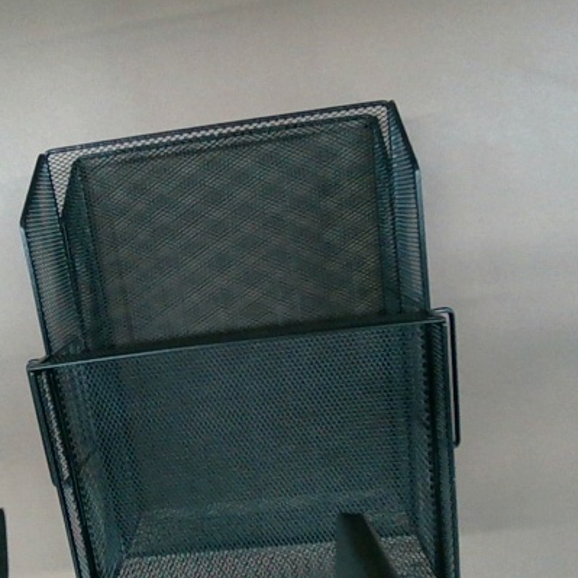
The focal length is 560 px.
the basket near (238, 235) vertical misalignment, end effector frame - 0.10m up
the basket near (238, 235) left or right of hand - right
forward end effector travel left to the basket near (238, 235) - 0.31m
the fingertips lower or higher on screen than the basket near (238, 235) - lower
